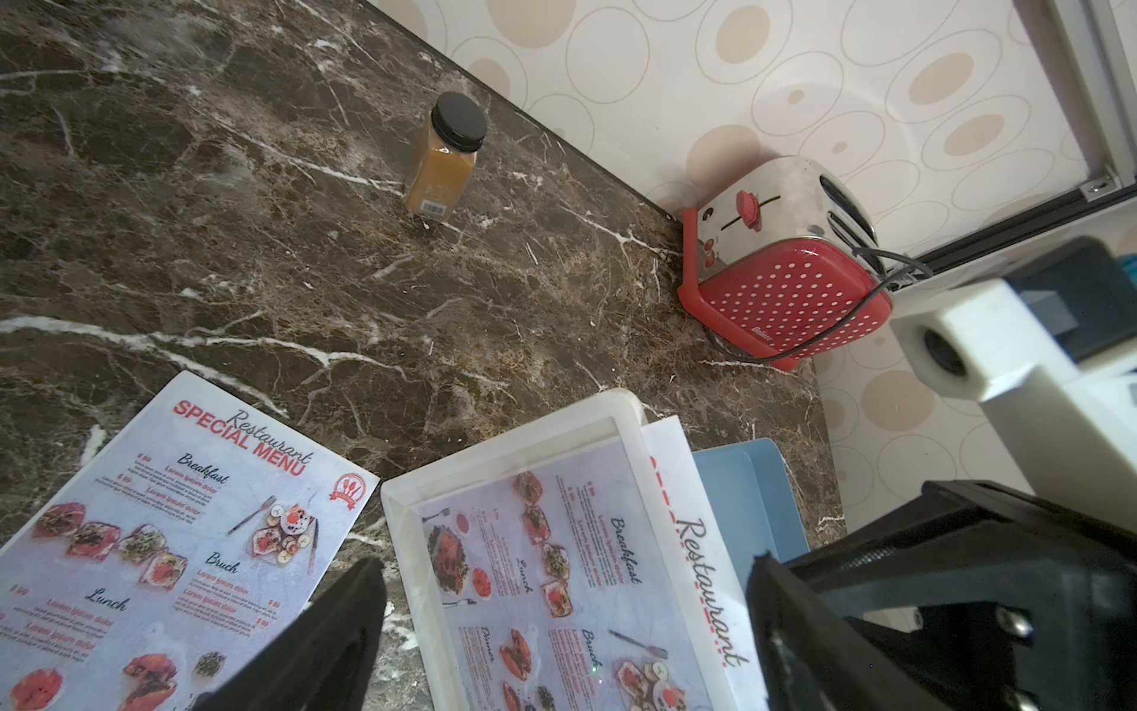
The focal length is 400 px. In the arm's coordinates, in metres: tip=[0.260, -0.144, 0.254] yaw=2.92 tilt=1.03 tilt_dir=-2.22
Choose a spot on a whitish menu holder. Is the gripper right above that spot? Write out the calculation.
Whitish menu holder: at (601, 418)
Spot straight below the gripper: (364, 560)
Error right in the picture ≈ 0.052 m
Error up in the picture ≈ 0.057 m
Picture right, in the arm's axes = (cos(yaw), sin(yaw)) = (cos(2.92), sin(2.92)) = (-0.976, 0.220)
Picture up, in the arm's axes = (-sin(yaw), cos(yaw)) = (-0.220, -0.976)
Move = error right · picture right + error up · picture up = 0.052 · (-0.976, 0.220) + 0.057 · (-0.220, -0.976) = (-0.063, -0.044) m
New position = tip + move = (0.260, -0.144) + (-0.063, -0.044) = (0.197, -0.188) m
Distance to move = √((-0.063)² + (-0.044)²) = 0.077 m
Lined up (within 0.02 m)? 0.077 ≥ 0.02, so no
